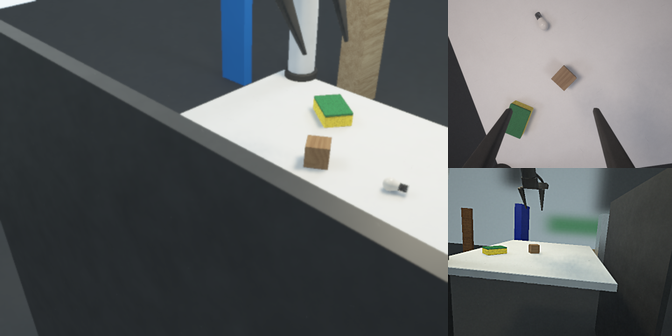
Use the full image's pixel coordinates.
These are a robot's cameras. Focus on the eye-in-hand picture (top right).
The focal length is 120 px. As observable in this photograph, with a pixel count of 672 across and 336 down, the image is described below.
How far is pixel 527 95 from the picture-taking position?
15.20 inches

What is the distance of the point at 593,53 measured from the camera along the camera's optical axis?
34.7 cm

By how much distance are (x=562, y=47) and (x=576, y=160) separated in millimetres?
390

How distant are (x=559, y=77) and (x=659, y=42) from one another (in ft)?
0.98

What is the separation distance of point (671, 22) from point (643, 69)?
137 millimetres

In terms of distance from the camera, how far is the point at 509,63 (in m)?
0.37

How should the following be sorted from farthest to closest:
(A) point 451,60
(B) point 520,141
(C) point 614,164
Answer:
1. (A) point 451,60
2. (B) point 520,141
3. (C) point 614,164

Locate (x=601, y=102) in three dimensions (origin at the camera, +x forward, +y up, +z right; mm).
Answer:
(372, -57, 133)

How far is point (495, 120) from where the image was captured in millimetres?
412

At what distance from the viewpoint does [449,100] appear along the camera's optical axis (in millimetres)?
1340

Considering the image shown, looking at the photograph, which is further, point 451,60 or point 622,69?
point 451,60

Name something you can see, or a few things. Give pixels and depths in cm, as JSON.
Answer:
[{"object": "sponge", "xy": [518, 119], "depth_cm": 36.6}, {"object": "block", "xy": [564, 78], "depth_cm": 31.7}, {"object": "bulb", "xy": [541, 21], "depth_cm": 31.7}]

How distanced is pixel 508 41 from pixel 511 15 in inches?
2.92

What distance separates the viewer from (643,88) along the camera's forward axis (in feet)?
1.17

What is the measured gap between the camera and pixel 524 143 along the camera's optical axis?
1.378ft

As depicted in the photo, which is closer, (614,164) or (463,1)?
(614,164)

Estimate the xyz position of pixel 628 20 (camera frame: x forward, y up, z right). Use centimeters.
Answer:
(32.5, 17.5, 18.9)

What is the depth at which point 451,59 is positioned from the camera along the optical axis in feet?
4.10
